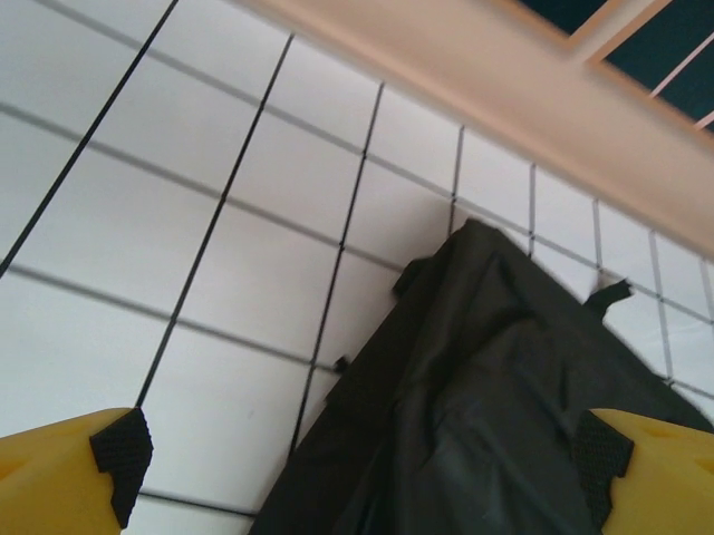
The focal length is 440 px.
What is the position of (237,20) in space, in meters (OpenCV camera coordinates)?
(-0.108, -0.229, 0.401)

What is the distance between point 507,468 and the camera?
0.25 m

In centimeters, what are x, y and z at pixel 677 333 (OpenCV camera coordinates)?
(37.9, 7.5, 51.3)

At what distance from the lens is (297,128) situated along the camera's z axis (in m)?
0.39

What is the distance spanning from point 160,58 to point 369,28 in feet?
0.68

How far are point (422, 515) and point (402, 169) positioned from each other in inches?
11.67

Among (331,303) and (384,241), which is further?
(384,241)

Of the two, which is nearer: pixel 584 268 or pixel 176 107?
pixel 176 107

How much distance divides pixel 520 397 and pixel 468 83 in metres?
0.35

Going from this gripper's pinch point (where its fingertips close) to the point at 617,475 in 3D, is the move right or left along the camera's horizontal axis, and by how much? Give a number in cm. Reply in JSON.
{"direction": "right", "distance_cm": 4.7}

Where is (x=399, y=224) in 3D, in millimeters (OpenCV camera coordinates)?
(40, -41, 396)

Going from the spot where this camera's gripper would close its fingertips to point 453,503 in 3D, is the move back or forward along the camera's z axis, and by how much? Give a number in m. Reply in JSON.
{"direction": "forward", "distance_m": 0.137}

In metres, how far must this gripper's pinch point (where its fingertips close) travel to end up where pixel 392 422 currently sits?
0.14

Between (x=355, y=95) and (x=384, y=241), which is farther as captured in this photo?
(x=355, y=95)

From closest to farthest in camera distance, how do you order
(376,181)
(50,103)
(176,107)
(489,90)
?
(50,103) < (176,107) < (376,181) < (489,90)

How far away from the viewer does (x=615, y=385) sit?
306 mm

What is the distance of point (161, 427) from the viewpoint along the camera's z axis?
262 millimetres

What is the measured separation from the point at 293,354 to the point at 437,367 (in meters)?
0.11

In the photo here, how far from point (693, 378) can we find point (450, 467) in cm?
42.1

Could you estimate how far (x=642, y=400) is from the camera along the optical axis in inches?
12.24

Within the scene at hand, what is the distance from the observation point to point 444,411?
9.71 inches

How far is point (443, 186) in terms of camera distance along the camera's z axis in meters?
0.44

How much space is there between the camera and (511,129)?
0.51 meters

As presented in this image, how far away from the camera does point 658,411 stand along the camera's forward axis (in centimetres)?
31.4

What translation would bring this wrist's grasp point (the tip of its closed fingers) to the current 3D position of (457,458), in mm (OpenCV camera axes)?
(55, 69, 147)

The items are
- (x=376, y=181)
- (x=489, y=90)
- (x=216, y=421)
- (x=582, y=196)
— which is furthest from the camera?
(x=582, y=196)

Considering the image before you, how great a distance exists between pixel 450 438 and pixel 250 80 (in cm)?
32.7
